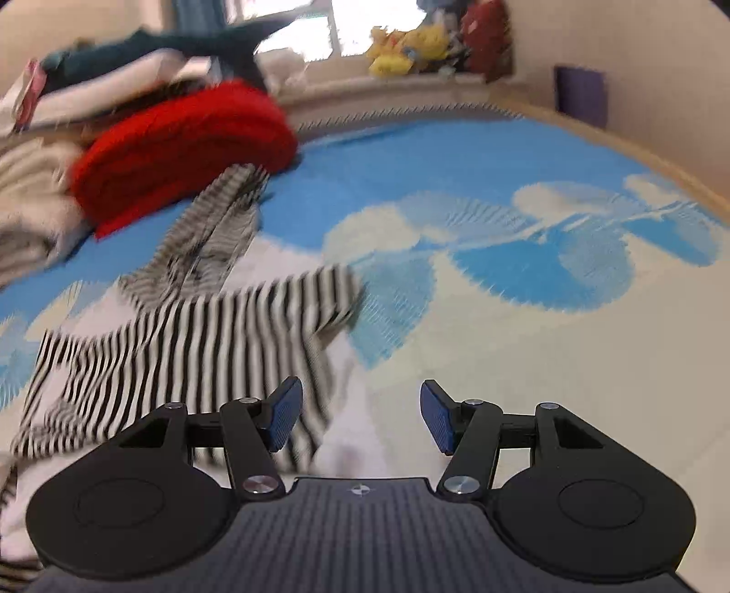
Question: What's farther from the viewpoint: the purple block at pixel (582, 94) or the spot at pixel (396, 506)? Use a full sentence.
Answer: Of the purple block at pixel (582, 94) and the spot at pixel (396, 506), the one farther from the camera is the purple block at pixel (582, 94).

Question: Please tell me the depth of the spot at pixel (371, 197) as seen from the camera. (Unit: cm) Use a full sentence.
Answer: In this image, the depth of the spot at pixel (371, 197) is roughly 57.8 cm.

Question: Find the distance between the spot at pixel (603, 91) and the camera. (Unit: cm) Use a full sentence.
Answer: The spot at pixel (603, 91) sits 86.0 cm from the camera.

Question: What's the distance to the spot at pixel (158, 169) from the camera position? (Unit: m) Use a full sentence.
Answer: From where the picture was taken, the spot at pixel (158, 169) is about 0.643 m away.

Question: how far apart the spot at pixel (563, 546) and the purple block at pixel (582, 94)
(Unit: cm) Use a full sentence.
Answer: A straight line from the spot at pixel (563, 546) to the purple block at pixel (582, 94) would be 140.8 cm long.

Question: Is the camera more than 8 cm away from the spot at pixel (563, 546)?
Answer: Nope

